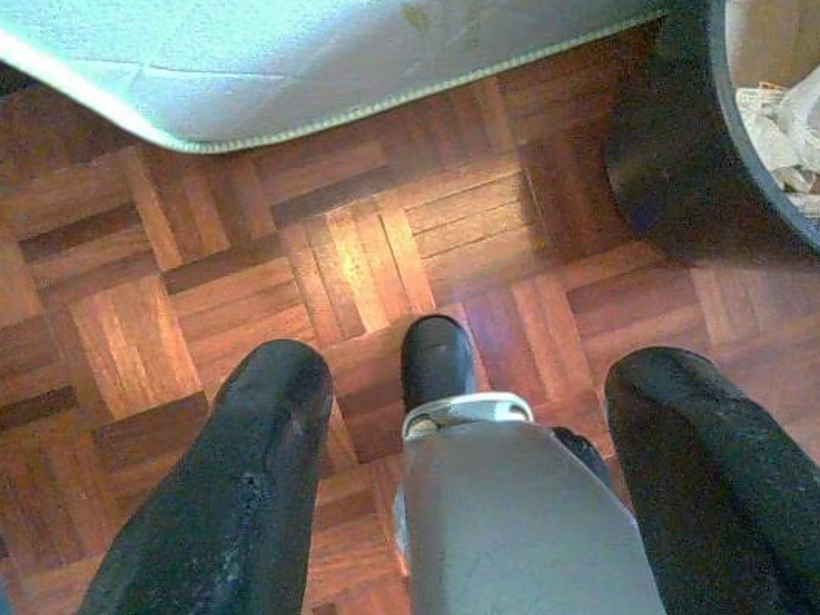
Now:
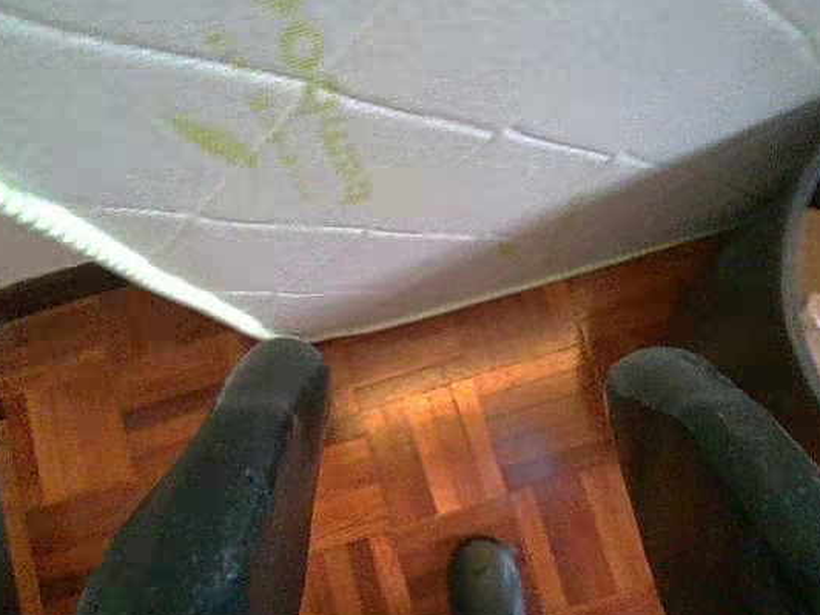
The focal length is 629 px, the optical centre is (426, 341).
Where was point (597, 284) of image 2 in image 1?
[530, 79]
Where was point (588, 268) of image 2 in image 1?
[521, 60]
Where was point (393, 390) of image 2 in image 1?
[314, 205]
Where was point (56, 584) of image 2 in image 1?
out of view
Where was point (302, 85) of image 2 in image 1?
out of view
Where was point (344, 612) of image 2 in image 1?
hidden
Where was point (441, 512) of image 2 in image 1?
[370, 331]
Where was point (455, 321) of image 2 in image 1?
[377, 126]
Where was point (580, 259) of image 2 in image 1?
[510, 45]
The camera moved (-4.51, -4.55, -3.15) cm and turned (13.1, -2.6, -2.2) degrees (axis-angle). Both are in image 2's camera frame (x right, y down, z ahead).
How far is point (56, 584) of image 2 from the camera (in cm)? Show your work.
Same point in image 1: out of view, so can't triangulate
Depth by eye: about 65.7 cm
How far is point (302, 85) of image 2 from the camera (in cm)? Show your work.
Same point in image 1: out of view, so can't triangulate
Depth by eye: about 22.3 cm
